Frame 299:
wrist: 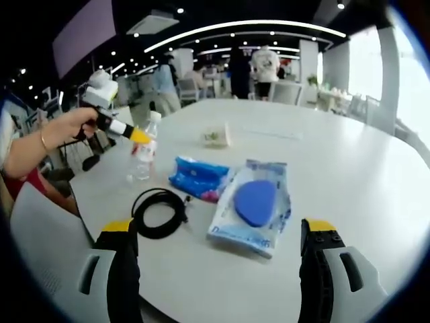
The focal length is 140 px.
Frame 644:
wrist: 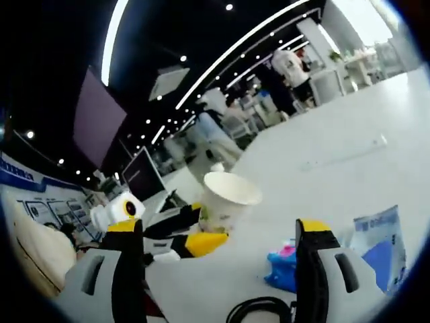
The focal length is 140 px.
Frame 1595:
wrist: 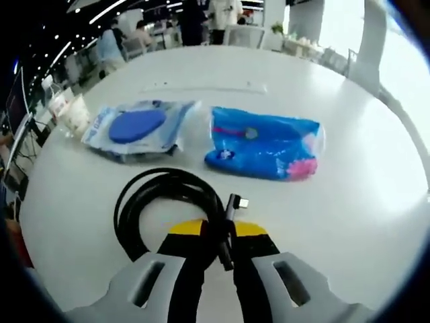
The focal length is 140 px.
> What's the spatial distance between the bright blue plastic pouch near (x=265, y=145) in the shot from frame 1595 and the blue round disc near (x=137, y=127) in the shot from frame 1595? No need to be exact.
I'd say 17 centimeters.
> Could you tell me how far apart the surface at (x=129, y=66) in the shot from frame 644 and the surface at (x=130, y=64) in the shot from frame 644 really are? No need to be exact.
My estimate is 5 centimeters.
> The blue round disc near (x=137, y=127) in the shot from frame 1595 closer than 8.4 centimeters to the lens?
No
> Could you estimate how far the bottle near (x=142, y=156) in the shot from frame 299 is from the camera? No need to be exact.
Depth: 28 centimeters.
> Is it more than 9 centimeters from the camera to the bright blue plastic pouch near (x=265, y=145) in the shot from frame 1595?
Yes
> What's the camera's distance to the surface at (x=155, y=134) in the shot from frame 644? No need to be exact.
Estimated at 486 centimeters.
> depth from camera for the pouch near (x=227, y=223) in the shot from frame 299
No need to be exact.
Approximately 21 centimeters.
